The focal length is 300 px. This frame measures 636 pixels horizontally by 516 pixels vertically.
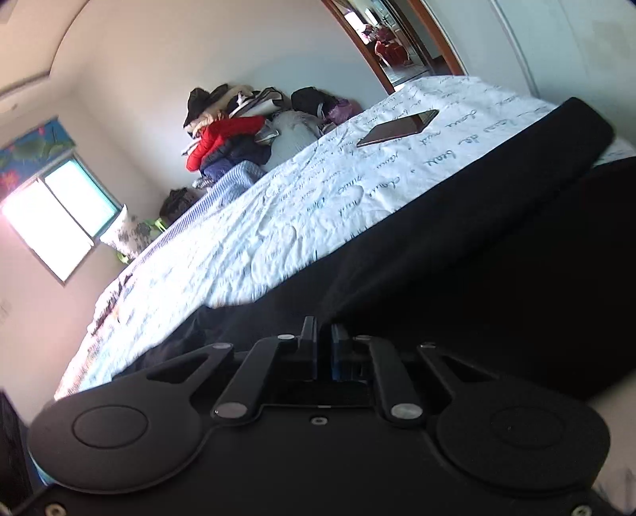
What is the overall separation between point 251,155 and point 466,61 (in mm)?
1530

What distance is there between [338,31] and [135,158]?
2.504m

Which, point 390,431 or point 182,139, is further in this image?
point 182,139

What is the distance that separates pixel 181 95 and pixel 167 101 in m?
0.179

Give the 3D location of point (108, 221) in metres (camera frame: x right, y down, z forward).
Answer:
(-2.113, -0.353, 2.384)

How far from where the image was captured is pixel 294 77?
2.208 m

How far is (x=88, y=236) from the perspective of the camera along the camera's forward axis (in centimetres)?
212.0

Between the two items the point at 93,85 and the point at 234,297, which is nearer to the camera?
the point at 234,297

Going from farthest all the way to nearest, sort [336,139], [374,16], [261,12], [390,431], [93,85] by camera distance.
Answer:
1. [374,16]
2. [93,85]
3. [261,12]
4. [336,139]
5. [390,431]

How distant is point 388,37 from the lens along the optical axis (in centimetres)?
329.1

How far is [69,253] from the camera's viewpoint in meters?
1.893

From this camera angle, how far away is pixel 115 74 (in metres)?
2.110

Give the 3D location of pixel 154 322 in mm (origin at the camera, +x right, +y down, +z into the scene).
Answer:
(-355, 142, 552)

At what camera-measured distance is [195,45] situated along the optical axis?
78.85 inches

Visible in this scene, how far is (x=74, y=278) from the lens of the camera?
6.100 feet

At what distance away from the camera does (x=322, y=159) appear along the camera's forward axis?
592 mm

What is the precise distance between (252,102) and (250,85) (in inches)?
16.24

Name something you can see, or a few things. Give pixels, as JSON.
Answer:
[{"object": "window", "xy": [56, 222]}]
